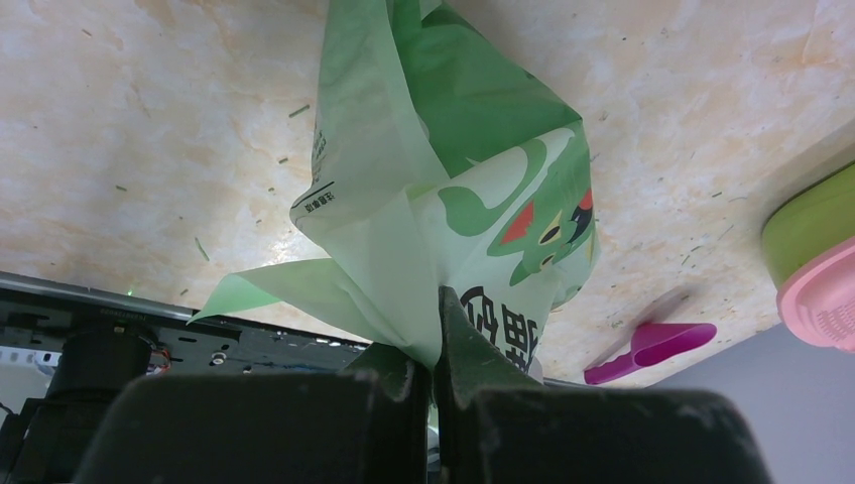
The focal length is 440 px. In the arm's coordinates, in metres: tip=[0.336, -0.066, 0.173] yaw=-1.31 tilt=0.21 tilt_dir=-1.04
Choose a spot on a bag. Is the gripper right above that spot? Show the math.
Bag: at (447, 202)
Where the gripper would land: (380, 81)
Gap right in the image ≈ 0.007 m
Gap up in the image ≈ 0.031 m, after correcting for the viewing angle (in raw pixels, the point is below the landing spot)
Image right, in the arm's axes = (cos(yaw), sin(yaw)) = (cos(-1.31), sin(-1.31)) = (0.258, -0.966)
Image up, in the arm's axes = (-sin(yaw), cos(yaw)) = (0.966, 0.258)
Move = gap right · image right + gap up · image up = 0.007 · (0.258, -0.966) + 0.031 · (0.966, 0.258) = (0.032, 0.001) m
New position = tip + move = (0.336, -0.066) + (0.032, 0.001) = (0.368, -0.065) m
Length of the move = √(0.032² + 0.001²) = 0.032 m
Lined up (within 0.02 m)? 0.032 ≥ 0.02, so no
